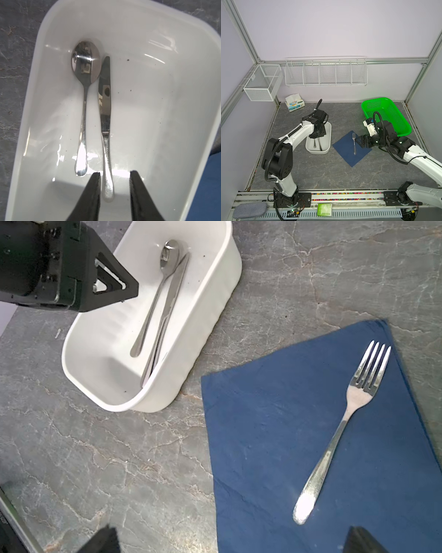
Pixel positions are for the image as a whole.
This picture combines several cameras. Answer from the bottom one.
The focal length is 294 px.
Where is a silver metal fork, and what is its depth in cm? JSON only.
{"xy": [341, 428], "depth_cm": 26.6}
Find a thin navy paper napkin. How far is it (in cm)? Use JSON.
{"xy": [269, 478], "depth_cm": 28.0}
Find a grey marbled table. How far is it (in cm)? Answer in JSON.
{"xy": [395, 239], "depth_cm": 30.2}
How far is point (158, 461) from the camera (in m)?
0.340
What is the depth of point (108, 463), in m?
0.369
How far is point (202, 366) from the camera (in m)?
0.354
